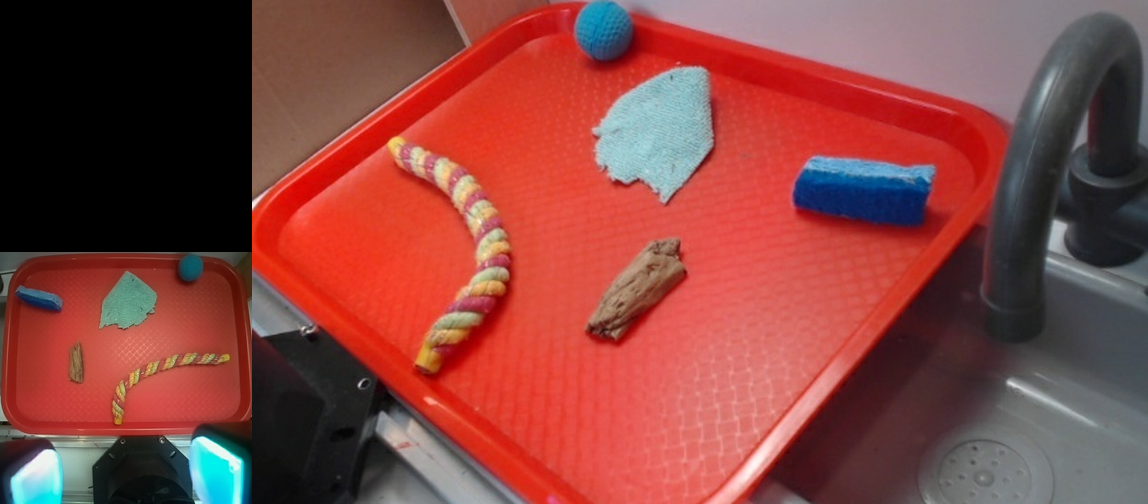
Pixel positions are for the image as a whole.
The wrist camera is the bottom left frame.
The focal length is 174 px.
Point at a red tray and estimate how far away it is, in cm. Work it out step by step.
Pixel: (124, 425)
Edges: (3, 344), (251, 344)
Apparent size = 251 - 3 = 248 px
Actual size ≈ 41.5 cm
Depth = focal length * actual size / apparent size = 174 * 41.5 / 248 = 29.1 cm
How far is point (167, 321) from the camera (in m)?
0.293
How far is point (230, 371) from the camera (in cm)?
28.7
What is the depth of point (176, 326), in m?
0.293
